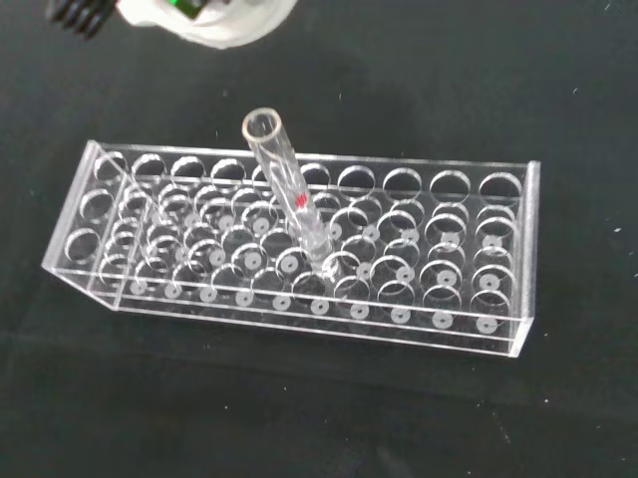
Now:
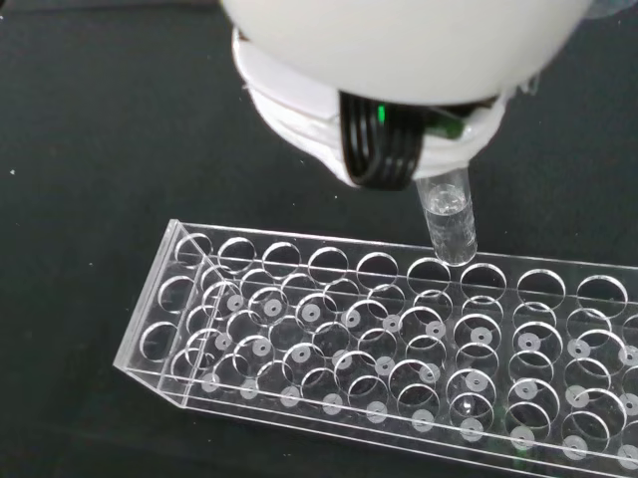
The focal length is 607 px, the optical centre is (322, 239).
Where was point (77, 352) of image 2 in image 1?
[20, 266]
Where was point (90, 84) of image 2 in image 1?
[21, 18]
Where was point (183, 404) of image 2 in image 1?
[116, 306]
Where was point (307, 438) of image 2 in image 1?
[224, 329]
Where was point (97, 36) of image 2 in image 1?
out of view
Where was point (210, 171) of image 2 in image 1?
[136, 99]
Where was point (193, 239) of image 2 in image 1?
[111, 158]
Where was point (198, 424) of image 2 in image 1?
[130, 322]
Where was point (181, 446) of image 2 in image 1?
[116, 341]
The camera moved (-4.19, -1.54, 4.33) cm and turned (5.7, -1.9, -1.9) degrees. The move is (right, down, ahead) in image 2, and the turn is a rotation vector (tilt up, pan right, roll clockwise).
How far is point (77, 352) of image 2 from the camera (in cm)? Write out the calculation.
In image 1: (20, 266)
Lens distortion: small
Without the rotation = (20, 266) rotated by (-5.7, 1.9, 1.9) degrees = (41, 316)
Parallax in x = 41 − 77 = -36 px
Pixels from centre = 41 − 322 = -281 px
Depth = (focal length × move right − pixels from centre × move ahead) ÷ parallax = (607 × (-4.19) − (-281) × 4.33) ÷ (-36) = (-2543.33 − (-1216.73)) ÷ (-36) = -1326.6 ÷ (-36) = 36.8 cm
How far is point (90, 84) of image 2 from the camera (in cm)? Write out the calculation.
In image 1: (21, 18)
Lens distortion: small
Without the rotation = (21, 18) rotated by (-5.7, 1.9, 1.9) degrees = (61, 78)
Parallax in x = 61 − 90 = -29 px
Pixels from centre = 61 − 322 = -261 px
Depth = (focal length × move right − pixels from centre × move ahead) ÷ parallax = (607 × (-4.19) − (-261) × 4.33) ÷ (-29) = (-2543.33 − (-1130.13)) ÷ (-29) = -1413.2 ÷ (-29) = 48.7 cm
